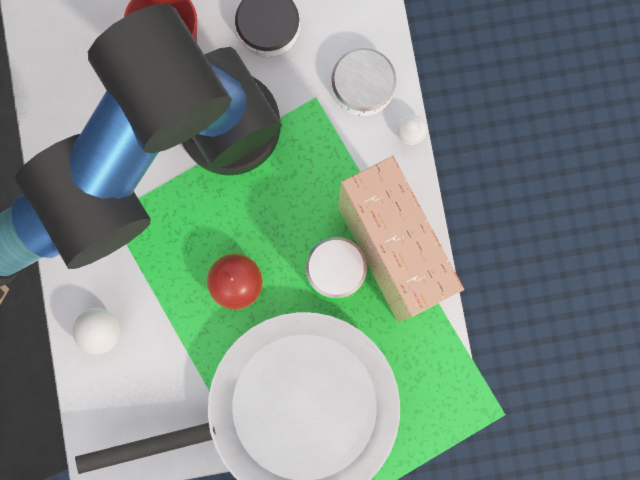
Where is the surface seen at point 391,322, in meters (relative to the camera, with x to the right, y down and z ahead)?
(0.093, 0.107, 1.340)

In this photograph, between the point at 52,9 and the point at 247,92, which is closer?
the point at 247,92

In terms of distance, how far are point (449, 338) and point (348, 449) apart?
0.635 ft

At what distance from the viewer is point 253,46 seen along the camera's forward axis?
134.8cm

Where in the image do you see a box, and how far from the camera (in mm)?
(397, 240), 1141 mm

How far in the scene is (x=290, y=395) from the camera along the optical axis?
1.33 m

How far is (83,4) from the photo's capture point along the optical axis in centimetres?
138.9

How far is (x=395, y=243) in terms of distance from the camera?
1.14 meters

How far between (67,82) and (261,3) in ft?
0.92

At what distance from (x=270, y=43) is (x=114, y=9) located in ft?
0.73

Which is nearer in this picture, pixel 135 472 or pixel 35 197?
pixel 35 197

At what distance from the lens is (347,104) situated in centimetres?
133.9

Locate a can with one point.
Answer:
[267,26]

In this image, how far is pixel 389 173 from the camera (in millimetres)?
1150

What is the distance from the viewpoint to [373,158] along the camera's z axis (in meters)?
1.36

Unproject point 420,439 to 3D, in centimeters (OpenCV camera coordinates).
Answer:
(12.9, 25.6, 132.4)

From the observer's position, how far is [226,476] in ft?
7.17

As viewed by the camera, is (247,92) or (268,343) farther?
(268,343)

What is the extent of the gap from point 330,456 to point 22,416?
0.75 metres
